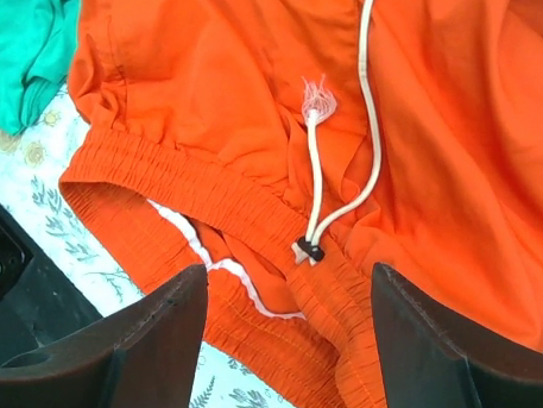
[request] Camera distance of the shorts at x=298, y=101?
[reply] 352 millimetres.
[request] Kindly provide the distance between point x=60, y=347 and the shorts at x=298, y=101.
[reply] 294 millimetres.
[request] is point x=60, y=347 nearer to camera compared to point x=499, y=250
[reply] Yes.
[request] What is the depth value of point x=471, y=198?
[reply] 260 millimetres.
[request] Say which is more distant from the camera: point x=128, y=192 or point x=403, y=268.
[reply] Point x=128, y=192.
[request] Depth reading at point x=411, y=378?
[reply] 97 millimetres.
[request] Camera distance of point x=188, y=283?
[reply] 123 millimetres.
